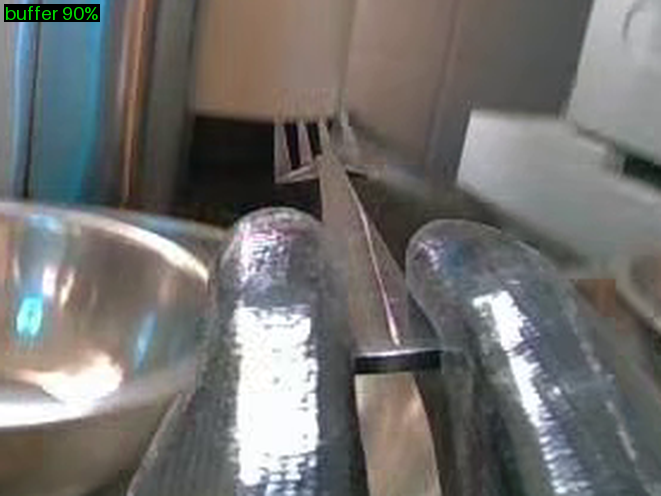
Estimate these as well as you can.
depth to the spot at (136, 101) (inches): 14.5
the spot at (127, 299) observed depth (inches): 10.4
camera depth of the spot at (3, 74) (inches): 14.0
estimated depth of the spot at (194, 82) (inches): 15.4
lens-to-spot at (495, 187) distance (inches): 23.9
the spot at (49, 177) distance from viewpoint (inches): 14.5
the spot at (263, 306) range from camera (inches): 3.1
